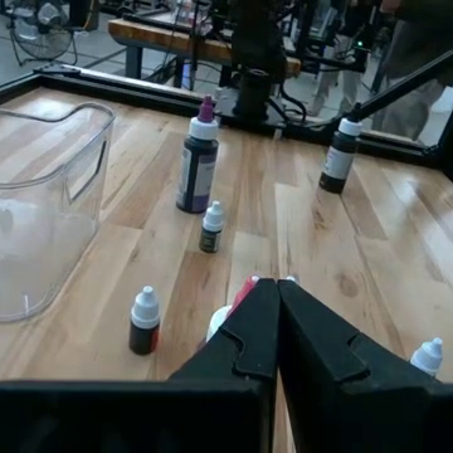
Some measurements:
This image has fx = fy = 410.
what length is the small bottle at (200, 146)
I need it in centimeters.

about 11.8 centimeters

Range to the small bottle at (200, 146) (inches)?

about 15.6 inches

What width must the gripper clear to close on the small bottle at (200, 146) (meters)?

about 0.034 meters

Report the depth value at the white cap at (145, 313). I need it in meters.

about 0.250 meters

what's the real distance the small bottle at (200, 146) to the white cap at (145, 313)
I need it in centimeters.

about 19.8 centimeters

